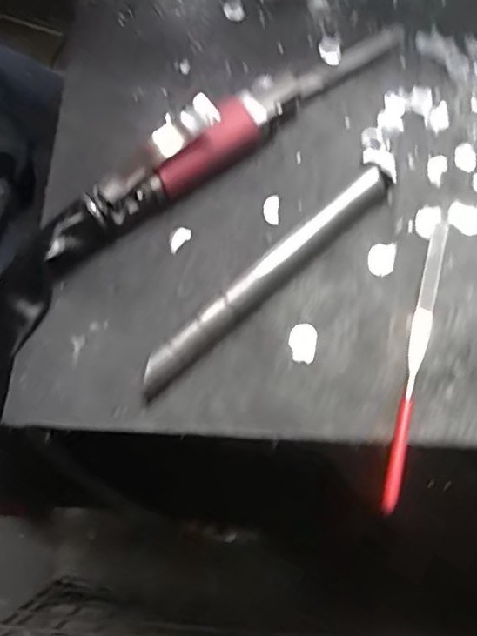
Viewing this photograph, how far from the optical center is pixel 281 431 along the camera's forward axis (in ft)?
1.04

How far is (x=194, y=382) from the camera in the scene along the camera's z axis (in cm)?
32.8

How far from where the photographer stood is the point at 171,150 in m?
0.35

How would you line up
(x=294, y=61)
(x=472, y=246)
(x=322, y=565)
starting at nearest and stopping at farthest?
1. (x=472, y=246)
2. (x=294, y=61)
3. (x=322, y=565)

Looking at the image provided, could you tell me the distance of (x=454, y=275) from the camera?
0.35 meters

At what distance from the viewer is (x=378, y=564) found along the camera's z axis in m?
1.03

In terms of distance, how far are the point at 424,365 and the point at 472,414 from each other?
0.04 m

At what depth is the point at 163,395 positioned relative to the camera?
32.6 cm

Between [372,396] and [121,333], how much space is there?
0.493ft

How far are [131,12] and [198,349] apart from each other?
282mm

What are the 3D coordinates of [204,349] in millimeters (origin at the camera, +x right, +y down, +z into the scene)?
(-19, 18, 330)

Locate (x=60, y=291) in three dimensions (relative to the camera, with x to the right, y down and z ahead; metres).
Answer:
(-0.108, -0.016, 0.354)

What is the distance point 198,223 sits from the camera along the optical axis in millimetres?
366

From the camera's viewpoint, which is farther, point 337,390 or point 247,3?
point 247,3

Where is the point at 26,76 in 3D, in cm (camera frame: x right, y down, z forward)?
(-19.5, -22.3, 53.4)

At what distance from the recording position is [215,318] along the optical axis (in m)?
0.33

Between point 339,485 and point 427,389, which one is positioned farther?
point 339,485

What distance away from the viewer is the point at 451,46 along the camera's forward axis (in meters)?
0.41

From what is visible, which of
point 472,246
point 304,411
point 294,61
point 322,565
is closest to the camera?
point 304,411

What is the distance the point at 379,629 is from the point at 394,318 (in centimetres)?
85.5

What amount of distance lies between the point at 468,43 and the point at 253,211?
205 mm

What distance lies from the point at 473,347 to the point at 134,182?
0.22 meters
